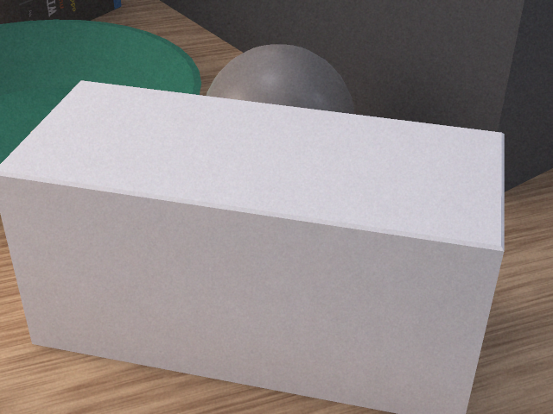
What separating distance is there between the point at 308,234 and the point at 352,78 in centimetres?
16.6

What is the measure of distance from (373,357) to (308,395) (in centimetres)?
2.6

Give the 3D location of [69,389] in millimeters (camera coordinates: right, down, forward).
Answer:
(-59, 52, 224)

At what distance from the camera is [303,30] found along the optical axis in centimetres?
35.7

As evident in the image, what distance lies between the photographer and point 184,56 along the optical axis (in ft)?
1.13

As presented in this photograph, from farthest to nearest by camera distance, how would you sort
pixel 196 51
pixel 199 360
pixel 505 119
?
pixel 196 51, pixel 505 119, pixel 199 360

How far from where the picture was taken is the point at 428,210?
18.9cm

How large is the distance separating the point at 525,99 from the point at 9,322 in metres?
0.19

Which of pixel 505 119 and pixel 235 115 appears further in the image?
pixel 505 119

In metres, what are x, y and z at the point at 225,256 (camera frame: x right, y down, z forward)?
(-0.013, 0.013, 0.198)

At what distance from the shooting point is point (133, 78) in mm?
357

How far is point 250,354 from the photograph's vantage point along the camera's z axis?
0.22m

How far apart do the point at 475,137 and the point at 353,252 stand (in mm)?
55

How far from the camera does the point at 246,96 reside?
0.27 meters

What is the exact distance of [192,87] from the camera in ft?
1.06

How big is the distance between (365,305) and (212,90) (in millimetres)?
115

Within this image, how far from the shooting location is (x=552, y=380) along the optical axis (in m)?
0.23

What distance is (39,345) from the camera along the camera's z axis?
23.8cm

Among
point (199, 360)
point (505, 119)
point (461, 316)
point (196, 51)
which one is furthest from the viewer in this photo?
point (196, 51)

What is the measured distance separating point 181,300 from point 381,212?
0.06 meters

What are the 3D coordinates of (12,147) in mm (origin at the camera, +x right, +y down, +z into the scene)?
(-108, -24, 321)

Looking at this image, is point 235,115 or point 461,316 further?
point 235,115
